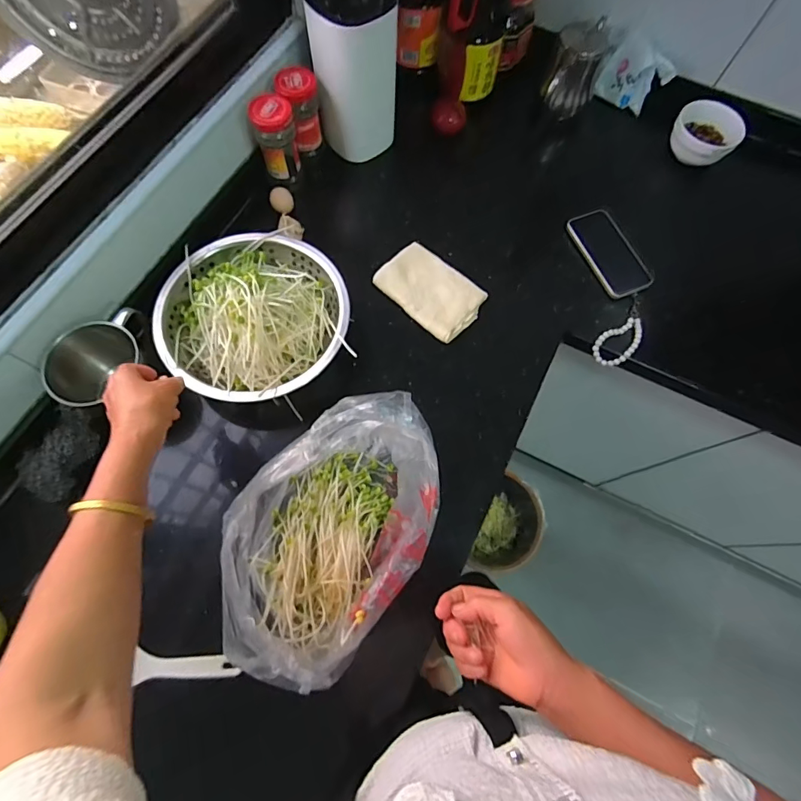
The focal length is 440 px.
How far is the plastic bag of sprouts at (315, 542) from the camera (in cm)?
52.4
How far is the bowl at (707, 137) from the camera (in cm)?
82.0
